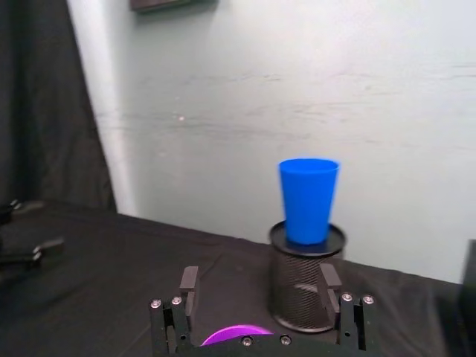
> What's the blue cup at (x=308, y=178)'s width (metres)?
0.049 metres
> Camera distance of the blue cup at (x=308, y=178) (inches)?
11.0 inches
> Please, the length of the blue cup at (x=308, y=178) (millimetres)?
97 millimetres
